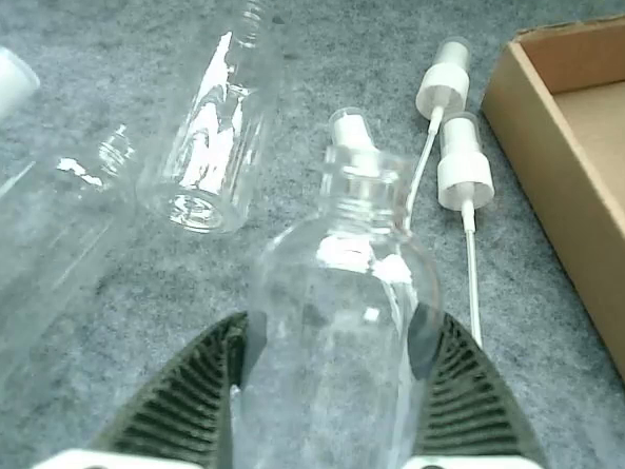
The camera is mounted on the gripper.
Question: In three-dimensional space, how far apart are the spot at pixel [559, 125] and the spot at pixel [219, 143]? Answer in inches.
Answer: around 5.7 in

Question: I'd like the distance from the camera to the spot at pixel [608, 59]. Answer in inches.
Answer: around 9.0 in

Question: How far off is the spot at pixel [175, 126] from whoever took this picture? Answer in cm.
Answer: around 22.8 cm

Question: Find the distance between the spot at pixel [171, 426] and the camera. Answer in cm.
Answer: around 8.5 cm

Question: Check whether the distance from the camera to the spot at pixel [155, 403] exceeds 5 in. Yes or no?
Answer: no

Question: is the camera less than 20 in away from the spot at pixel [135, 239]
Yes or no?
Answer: yes

